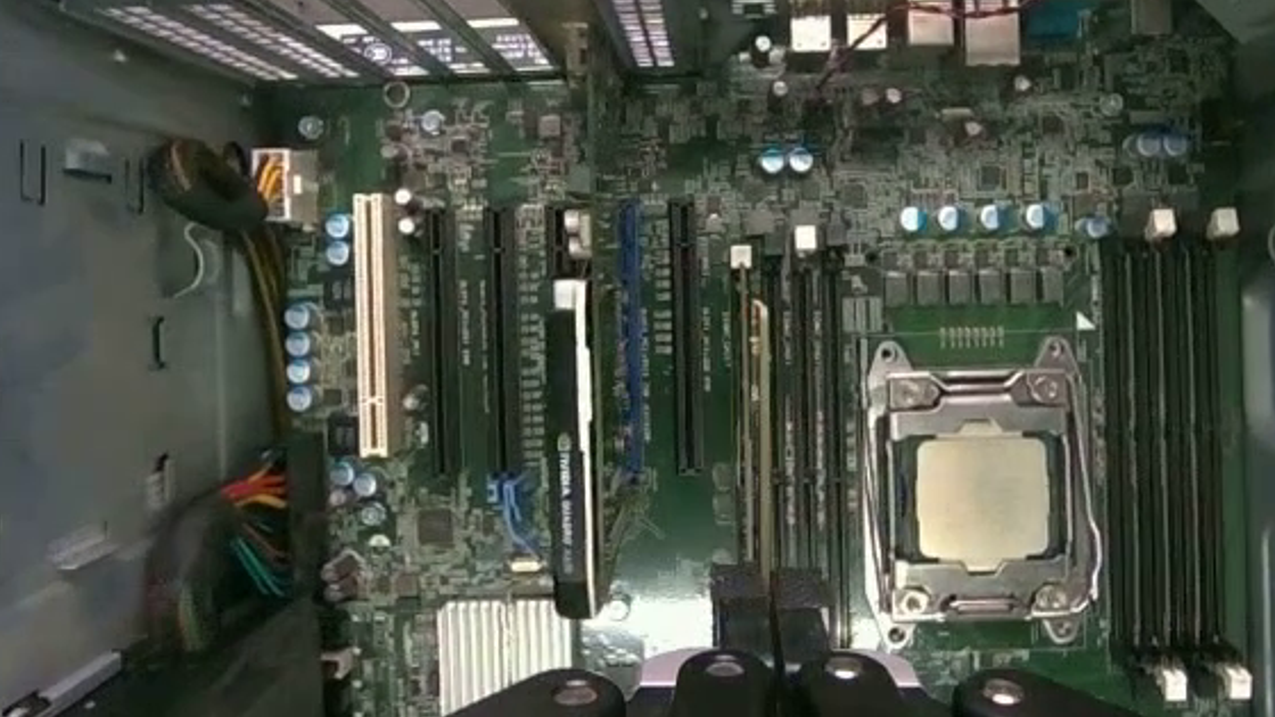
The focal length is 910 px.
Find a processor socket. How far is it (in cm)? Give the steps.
Location: (977, 481)
Edges: (976, 369), (984, 617)
Apparent size = sqrt((984 - 976)^2 + (617 - 369)^2) = 248 px
True size ≈ 8.2 cm
Depth = focal length * true size / apparent size = 910 * 8.2 / 248 = 30.1 cm
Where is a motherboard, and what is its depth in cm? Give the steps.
Location: (873, 322)
Edges: (294, 411), (1236, 375)
Apparent size = sqrt((1236 - 294)^2 + (411 - 375)^2) = 943 px
True size ≈ 31.4 cm
Depth = focal length * true size / apparent size = 910 * 31.4 / 943 = 30.3 cm
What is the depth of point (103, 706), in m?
0.205
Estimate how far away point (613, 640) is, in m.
0.302
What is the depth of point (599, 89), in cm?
24.1
